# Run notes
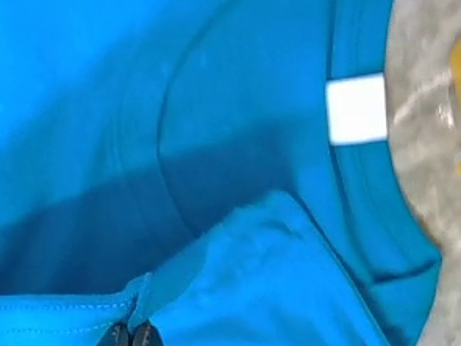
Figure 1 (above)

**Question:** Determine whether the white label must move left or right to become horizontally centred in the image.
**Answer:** Left

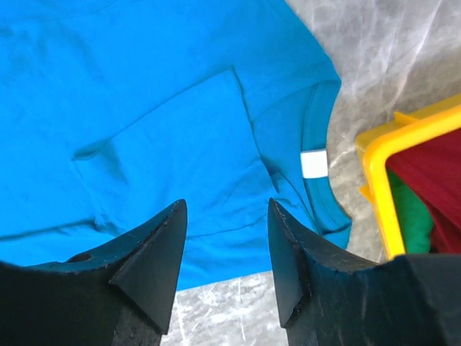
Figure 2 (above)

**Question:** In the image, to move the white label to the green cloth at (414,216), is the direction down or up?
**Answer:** Down

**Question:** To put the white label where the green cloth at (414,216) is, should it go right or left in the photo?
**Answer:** Right

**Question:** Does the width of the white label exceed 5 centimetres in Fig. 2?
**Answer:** No

